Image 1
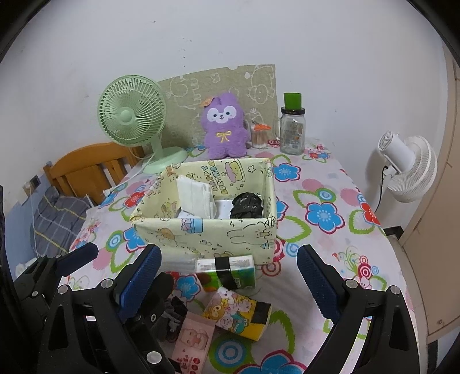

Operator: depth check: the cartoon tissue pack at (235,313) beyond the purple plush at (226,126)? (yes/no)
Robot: no
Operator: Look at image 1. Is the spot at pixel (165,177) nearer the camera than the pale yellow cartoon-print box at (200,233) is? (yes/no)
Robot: no
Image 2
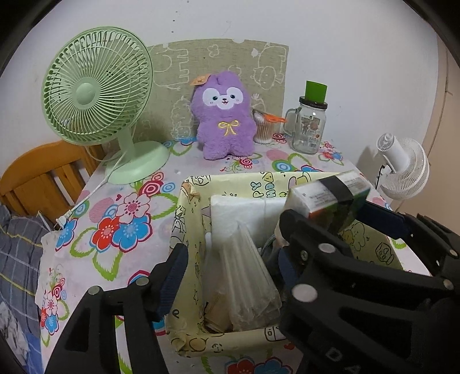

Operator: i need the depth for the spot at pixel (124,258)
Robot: It's 21.2 cm away.
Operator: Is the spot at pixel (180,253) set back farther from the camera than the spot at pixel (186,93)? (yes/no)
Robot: no
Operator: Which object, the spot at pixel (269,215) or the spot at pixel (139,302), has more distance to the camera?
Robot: The spot at pixel (269,215), by depth.
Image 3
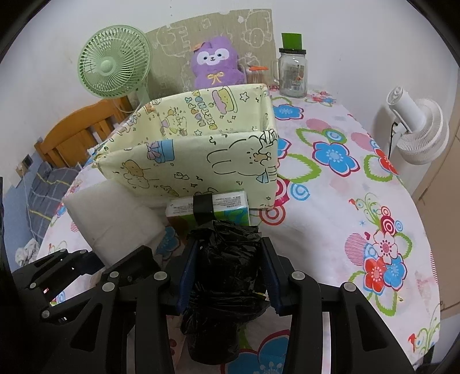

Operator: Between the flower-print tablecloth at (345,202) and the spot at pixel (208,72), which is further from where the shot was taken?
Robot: The spot at pixel (208,72) lies farther out.
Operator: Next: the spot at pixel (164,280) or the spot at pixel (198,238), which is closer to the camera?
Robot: The spot at pixel (164,280), it seems.
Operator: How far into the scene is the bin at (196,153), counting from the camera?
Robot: 13.9 cm.
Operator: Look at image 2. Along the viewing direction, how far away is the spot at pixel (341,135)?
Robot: It's about 55.3 cm away.
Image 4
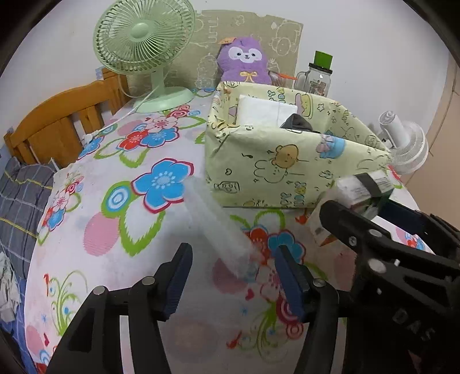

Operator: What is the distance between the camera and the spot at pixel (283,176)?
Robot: The spot at pixel (283,176) sits about 15.1 cm away.
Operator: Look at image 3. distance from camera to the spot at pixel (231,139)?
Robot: 12.8 cm, roughly.
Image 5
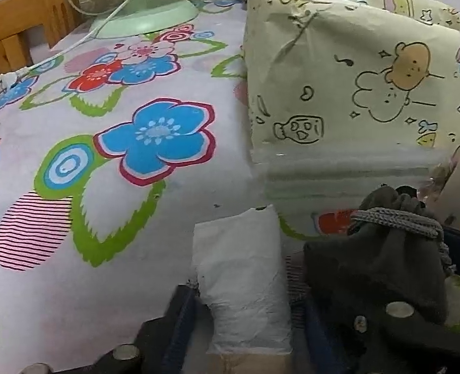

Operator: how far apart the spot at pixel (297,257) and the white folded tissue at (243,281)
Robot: That's roughly 4.0 cm.
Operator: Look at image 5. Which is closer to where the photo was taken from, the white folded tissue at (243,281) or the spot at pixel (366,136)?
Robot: Going with the white folded tissue at (243,281).
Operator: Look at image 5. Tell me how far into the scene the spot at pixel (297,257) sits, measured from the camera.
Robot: Around 13.9 cm.
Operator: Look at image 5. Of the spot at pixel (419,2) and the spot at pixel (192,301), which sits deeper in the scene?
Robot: It would be the spot at pixel (419,2).
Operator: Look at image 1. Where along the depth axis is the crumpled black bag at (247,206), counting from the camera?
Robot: Close to 28.9 cm.
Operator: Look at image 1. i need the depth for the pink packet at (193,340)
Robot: The depth is 15.7 cm.
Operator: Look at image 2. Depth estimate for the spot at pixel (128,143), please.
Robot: The spot at pixel (128,143) sits about 33.8 cm away.
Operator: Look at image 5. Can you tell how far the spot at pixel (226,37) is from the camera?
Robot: Around 35.2 cm.
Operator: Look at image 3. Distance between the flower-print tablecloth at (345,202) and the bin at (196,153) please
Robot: My estimate is 18.4 cm.
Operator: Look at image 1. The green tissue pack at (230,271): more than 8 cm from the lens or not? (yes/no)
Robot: yes
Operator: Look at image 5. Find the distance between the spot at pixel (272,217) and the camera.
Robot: It's roughly 12.9 cm from the lens.
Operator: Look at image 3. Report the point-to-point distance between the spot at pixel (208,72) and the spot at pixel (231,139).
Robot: Looks like 39.4 cm.
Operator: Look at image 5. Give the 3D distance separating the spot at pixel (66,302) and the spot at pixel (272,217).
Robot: approx 10.4 cm
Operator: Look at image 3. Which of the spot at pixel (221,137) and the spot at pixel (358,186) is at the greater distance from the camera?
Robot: The spot at pixel (358,186) sits farther back.
